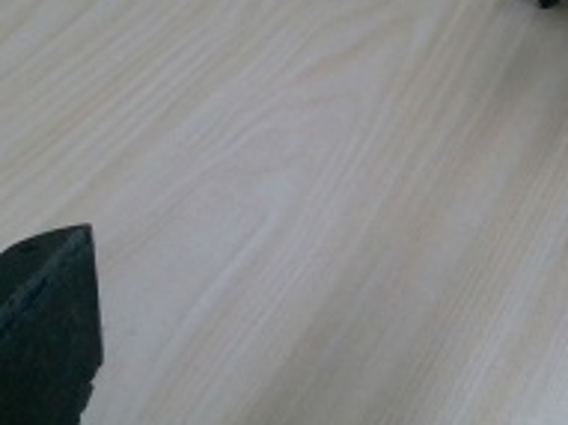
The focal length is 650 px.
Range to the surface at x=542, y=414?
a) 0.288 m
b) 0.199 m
b

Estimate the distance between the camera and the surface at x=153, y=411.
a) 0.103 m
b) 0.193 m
b

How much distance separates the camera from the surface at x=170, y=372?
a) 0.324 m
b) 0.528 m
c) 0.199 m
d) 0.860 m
c

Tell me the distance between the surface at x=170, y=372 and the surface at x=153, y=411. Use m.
0.013 m

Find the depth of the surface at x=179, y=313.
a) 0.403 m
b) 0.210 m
b

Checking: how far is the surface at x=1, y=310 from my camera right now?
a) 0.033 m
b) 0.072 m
b

